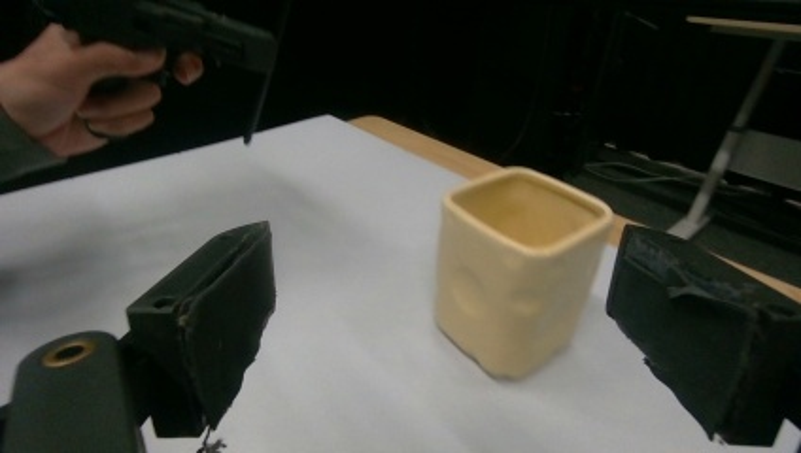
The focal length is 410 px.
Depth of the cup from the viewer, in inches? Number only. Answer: 11.8
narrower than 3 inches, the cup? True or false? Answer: false
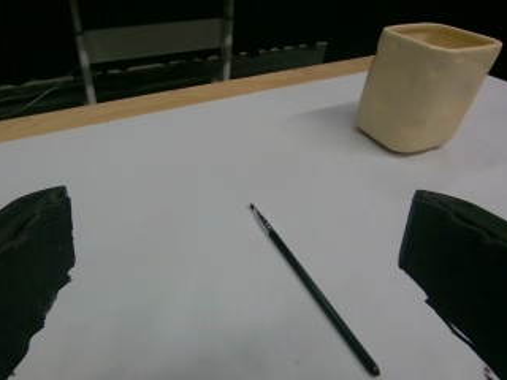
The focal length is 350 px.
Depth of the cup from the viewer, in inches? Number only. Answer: 11.7
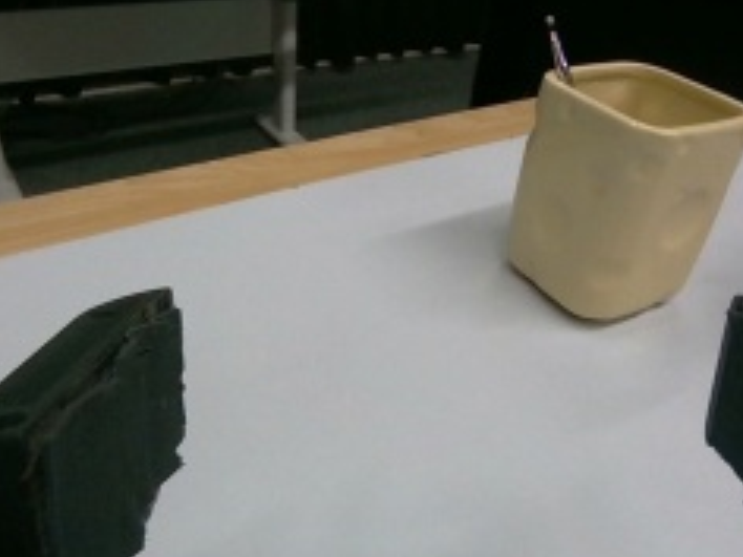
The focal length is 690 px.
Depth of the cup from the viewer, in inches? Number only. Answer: 11.6
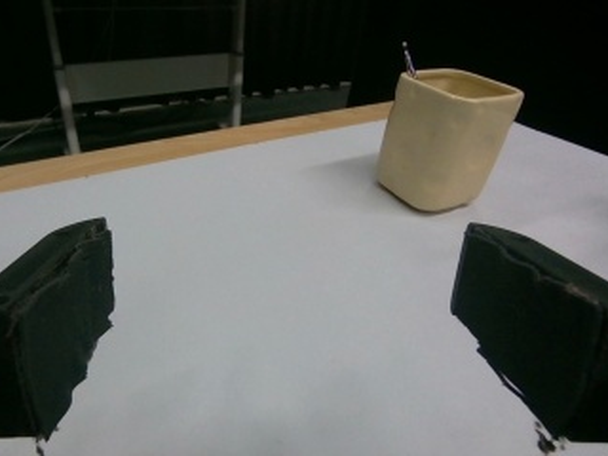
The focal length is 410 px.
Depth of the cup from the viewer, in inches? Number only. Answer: 12.8
